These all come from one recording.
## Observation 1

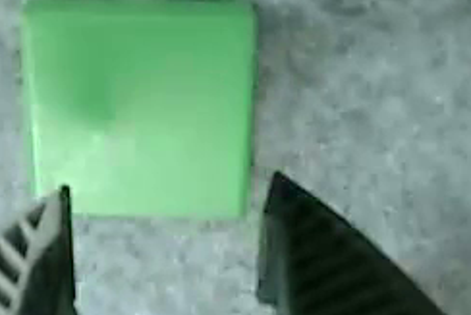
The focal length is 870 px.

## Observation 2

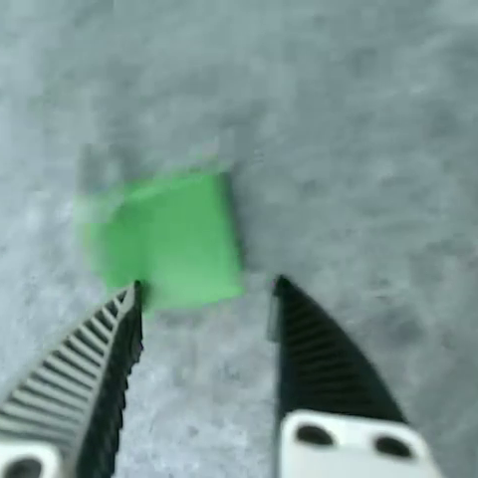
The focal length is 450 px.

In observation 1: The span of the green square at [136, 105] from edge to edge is 36 millimeters.
